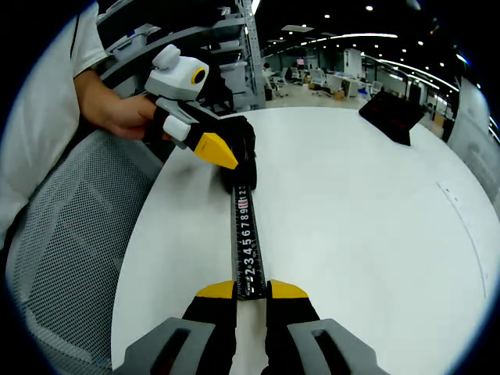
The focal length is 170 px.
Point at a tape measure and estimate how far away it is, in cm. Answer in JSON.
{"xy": [247, 258], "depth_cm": 13.9}
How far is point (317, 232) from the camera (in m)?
0.16
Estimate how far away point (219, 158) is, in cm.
17.7
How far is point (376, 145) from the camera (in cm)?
27.4
